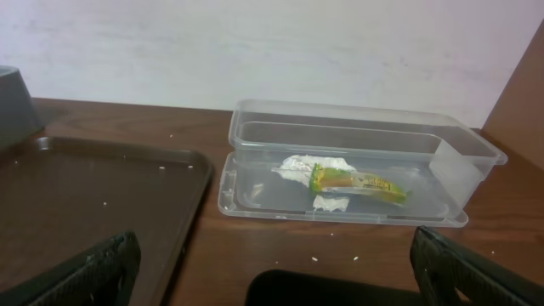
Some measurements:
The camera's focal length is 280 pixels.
Operator: What is the Euclidean distance between pixel column 104, row 32 and the white wall @ column 254, row 42? I need it in mm. Number only.
Robot: 286
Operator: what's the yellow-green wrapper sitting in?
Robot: It's in the clear plastic container.
Operator: Depth of the white wall @ column 254, row 42 from the viewer? I need it in mm. Number only.
Robot: 527
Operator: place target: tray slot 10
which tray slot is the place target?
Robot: The place target is tray slot 10.
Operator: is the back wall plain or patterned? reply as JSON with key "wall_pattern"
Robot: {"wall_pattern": "plain"}
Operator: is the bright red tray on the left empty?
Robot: The tray on the left is dark brown, not red.
Operator: how far is pixel column 175, row 175 from pixel column 148, row 31 in real life
I need it in mm. Number only.
Robot: 303
